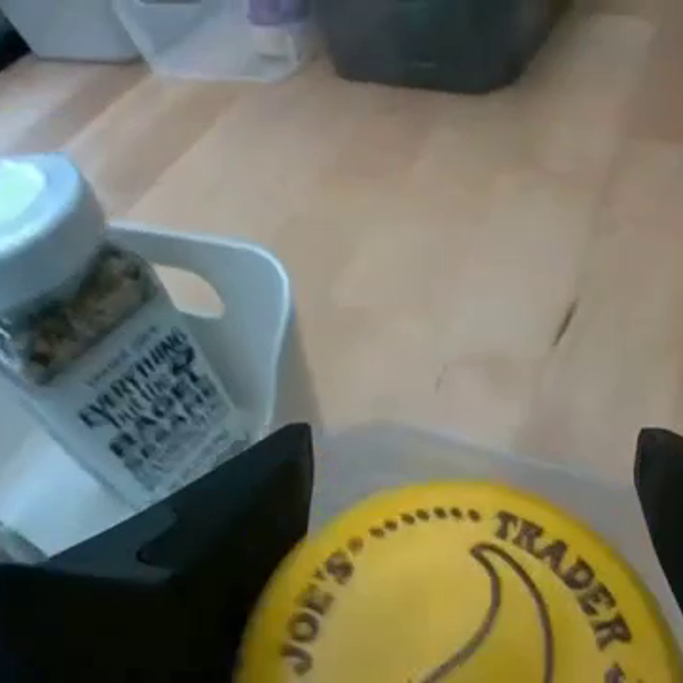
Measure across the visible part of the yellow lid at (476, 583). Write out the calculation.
True size ≈ 4.3 cm
Edge pixels: (270, 583), (640, 583)
Size in the image = 640 - 270 = 370 px
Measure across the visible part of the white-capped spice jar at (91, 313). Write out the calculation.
True size ≈ 4.2 cm
Edge pixels: (8, 377), (150, 269)
Size in the image = √((150 - 8)² + (377 - 269)²) = 178 px
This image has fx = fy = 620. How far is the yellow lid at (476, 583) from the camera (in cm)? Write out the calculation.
Distance = focal length × true size / size in the image = 620 × 4.3 / 370 = 7.2 cm
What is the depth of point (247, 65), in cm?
39.2
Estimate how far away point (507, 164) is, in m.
0.302
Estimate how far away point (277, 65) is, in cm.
39.2
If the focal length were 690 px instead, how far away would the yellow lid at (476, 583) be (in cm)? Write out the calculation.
Distance = focal length × true size / size in the image = 690 × 4.3 / 370 = 8.0 cm
